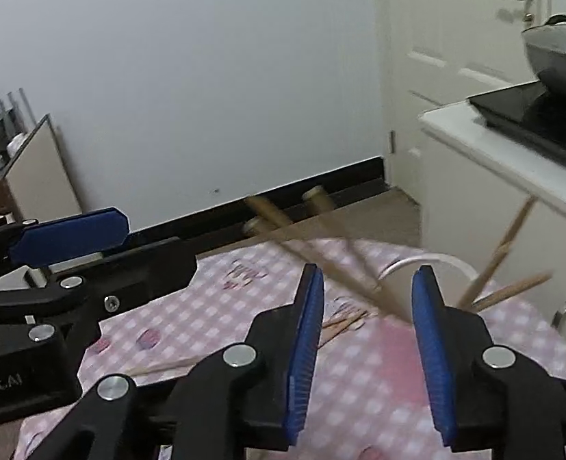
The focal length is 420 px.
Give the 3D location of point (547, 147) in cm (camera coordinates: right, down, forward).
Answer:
(34.4, -10.2, 47.0)

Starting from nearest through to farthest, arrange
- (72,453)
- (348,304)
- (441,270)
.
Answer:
(72,453), (441,270), (348,304)

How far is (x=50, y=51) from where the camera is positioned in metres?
1.328

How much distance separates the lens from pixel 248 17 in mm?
1473

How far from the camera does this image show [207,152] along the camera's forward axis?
1.717m

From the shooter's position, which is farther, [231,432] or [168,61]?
[168,61]

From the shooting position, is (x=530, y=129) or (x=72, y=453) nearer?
(x=72, y=453)

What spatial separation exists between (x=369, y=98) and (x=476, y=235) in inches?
51.77

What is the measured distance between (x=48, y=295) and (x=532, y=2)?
1.123 m

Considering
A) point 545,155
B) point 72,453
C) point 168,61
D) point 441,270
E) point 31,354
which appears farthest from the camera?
point 168,61

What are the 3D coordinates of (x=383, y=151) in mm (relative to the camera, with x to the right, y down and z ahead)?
(472, -369, 1935)

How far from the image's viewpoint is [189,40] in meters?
1.459

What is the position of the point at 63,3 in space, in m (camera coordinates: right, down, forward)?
(-0.860, -0.778, 1.252)

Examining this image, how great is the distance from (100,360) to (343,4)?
1582 mm

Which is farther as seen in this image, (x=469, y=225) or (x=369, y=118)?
(x=369, y=118)

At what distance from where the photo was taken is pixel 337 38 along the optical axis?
160.4cm

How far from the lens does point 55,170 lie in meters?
1.351

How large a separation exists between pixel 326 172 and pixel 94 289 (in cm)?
184.2

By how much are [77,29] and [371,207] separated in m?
1.429

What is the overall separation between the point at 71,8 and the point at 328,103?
1144 mm

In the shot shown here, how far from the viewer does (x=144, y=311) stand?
1.624ft

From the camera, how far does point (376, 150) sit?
1936mm

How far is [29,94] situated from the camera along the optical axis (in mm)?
1381
